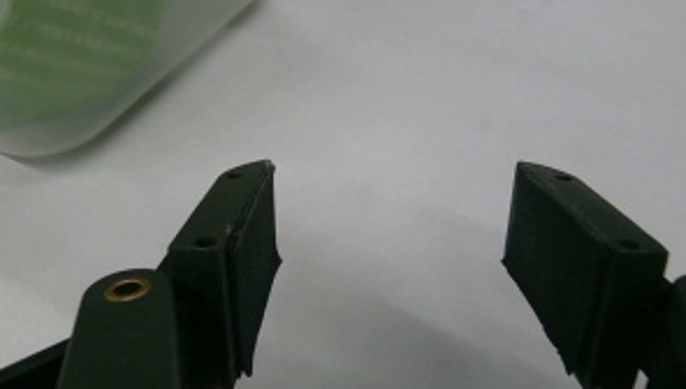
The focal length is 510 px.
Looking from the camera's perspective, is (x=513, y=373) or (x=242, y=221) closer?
(x=242, y=221)

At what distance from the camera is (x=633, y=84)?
18.4cm

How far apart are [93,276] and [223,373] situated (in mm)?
77

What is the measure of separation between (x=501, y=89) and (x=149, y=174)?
125 mm

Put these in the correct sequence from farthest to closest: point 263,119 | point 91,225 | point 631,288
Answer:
1. point 263,119
2. point 91,225
3. point 631,288

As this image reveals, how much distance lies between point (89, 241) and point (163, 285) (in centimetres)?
8.6

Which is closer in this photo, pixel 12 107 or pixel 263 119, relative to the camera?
pixel 12 107

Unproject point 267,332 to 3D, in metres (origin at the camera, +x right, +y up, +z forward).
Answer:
(-0.018, -0.033, 0.123)

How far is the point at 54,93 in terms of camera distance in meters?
0.14

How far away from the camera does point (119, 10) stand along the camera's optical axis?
14.2 centimetres

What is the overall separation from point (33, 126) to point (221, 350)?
0.11 m

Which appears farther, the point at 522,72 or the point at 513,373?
the point at 522,72

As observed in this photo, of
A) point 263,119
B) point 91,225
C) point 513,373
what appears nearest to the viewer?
point 513,373

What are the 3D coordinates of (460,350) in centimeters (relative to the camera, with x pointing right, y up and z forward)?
(2.8, -3.7, 12.0)

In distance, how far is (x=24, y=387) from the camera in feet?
0.21

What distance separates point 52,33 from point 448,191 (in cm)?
11.5

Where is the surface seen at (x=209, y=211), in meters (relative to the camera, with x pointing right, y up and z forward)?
(-0.021, -0.003, 0.080)

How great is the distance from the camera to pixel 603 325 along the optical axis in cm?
7.2

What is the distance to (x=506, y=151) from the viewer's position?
162mm

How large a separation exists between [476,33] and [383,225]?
0.349 ft

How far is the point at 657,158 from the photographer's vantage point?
0.16 m

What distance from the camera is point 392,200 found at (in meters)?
0.15

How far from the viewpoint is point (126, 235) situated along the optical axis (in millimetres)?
142
